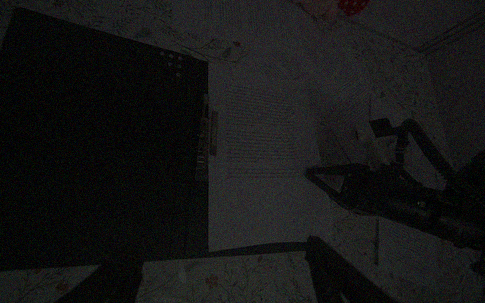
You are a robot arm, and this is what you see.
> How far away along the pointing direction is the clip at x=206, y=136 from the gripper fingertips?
About 7.6 inches
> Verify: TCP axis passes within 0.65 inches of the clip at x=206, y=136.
Nope
